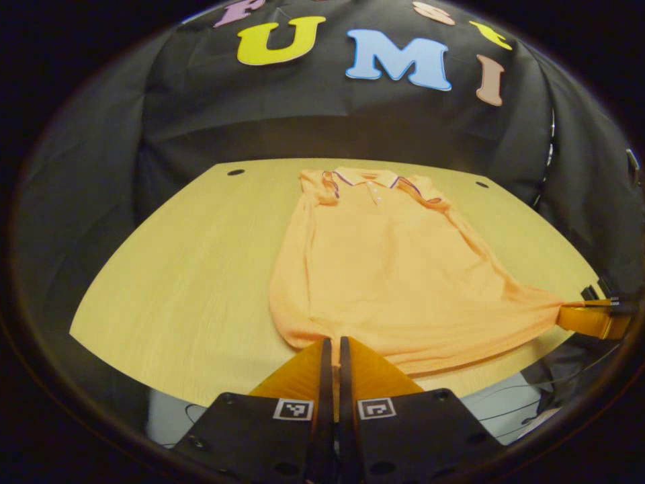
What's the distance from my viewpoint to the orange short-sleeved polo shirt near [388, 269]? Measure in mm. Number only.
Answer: 282
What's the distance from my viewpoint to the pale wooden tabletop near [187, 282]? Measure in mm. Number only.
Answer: 270
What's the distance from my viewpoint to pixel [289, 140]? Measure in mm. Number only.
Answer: 743
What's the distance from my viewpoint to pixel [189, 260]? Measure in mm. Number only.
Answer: 310
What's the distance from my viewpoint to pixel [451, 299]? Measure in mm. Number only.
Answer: 228
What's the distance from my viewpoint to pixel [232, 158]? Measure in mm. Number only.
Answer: 800
